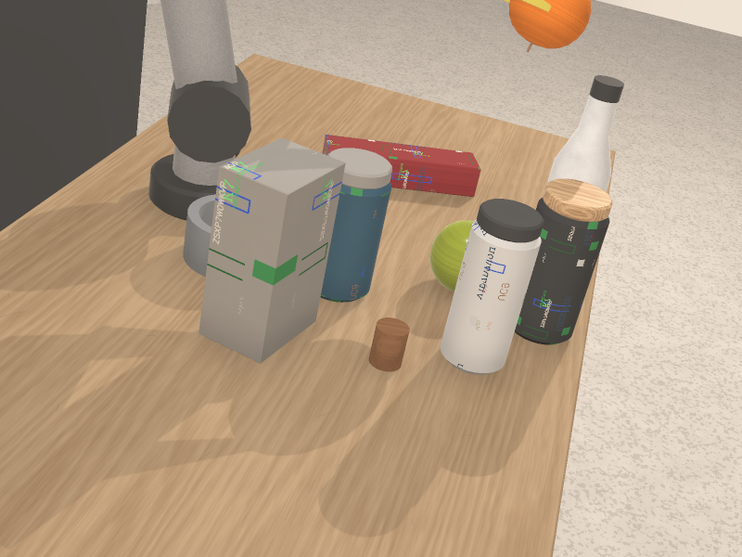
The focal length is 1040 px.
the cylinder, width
about 1.1 in
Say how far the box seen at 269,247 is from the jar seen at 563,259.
about 11.2 in
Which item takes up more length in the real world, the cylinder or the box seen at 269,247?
the box
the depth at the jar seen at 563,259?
about 37.8 in
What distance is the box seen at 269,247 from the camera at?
about 33.3 in
